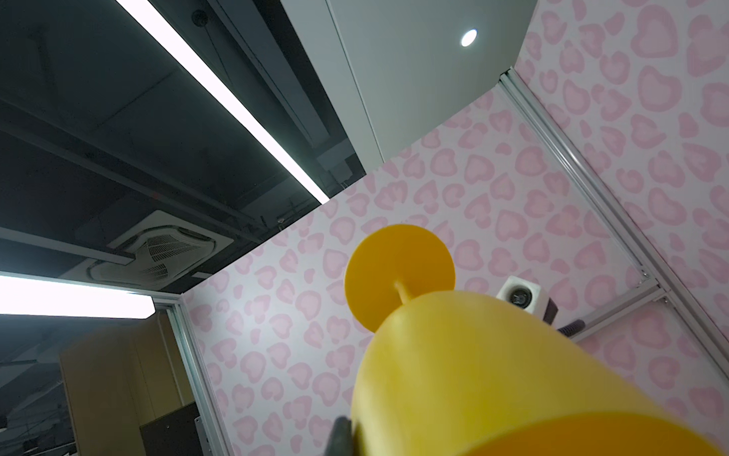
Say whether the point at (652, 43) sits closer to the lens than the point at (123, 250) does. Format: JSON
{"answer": true}
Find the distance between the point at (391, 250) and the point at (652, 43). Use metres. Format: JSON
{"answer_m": 0.59}
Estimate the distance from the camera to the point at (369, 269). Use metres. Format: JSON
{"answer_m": 0.20}
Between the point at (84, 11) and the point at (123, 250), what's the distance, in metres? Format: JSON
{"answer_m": 1.44}
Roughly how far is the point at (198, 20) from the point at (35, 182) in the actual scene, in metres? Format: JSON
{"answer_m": 1.48}
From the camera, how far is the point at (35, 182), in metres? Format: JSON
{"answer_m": 2.23}
